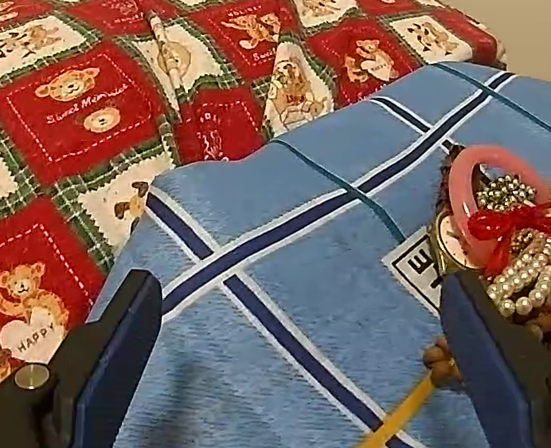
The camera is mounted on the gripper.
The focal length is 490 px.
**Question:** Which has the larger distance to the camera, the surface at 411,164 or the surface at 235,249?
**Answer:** It would be the surface at 411,164.

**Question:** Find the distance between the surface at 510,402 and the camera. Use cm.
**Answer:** About 7.5 centimeters from the camera.

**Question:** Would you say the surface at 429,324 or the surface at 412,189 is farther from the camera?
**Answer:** The surface at 412,189 lies farther out.

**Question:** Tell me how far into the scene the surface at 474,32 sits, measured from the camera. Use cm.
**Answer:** Approximately 46.8 centimeters.

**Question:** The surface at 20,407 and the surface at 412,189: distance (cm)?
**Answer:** Around 20.0 centimeters, point to point.

